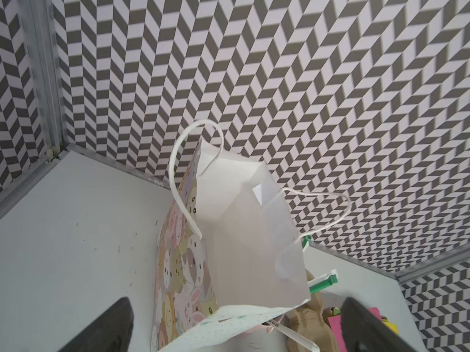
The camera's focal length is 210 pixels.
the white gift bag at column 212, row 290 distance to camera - 0.179 m
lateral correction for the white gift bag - left
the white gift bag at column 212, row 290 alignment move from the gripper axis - left 0.015 m, down 0.066 m
